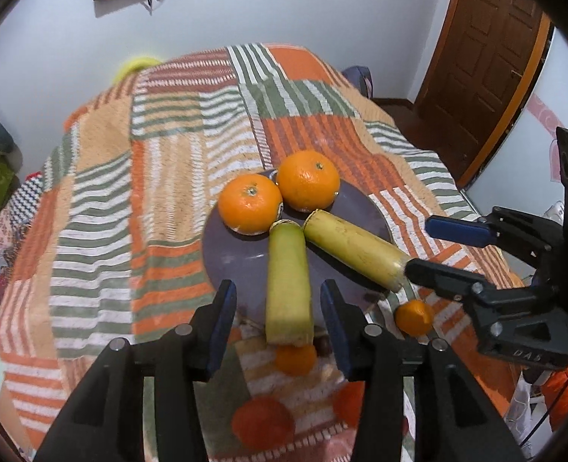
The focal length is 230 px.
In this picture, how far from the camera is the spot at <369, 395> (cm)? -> I'd say 4.8 centimetres.
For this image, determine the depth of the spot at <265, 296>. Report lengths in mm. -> The camera is 198 millimetres from the spot at <265, 296>.
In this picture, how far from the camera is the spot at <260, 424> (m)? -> Estimated at 0.117 metres.
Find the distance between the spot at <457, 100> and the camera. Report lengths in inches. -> It's roughly 48.7 inches from the lens.
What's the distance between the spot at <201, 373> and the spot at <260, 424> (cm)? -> Roughly 10.0 centimetres.
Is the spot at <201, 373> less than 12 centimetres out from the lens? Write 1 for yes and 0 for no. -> 1
